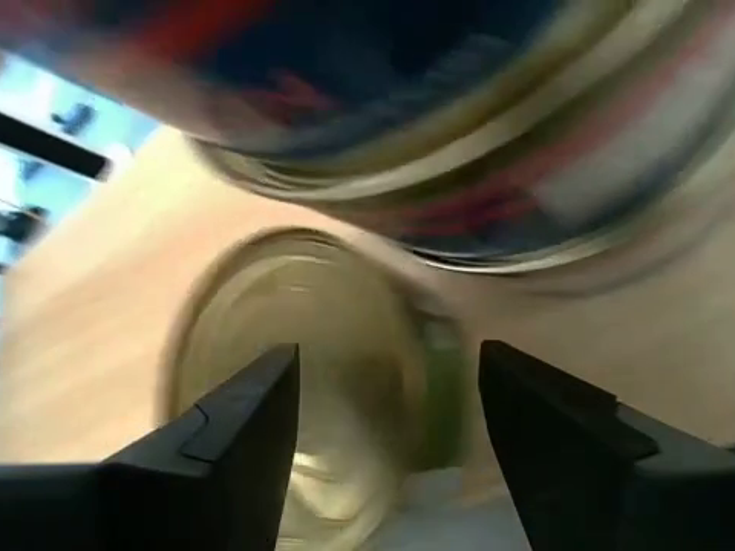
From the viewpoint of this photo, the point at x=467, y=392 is 13.7 cm away.
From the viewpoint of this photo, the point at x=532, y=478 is 8.2 cm away.
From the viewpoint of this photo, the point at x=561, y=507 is 7.4 cm away.
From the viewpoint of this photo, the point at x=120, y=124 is 227.4 cm away.
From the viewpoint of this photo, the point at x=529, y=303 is 13.3 cm away.
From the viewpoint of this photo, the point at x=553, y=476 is 7.5 cm away.
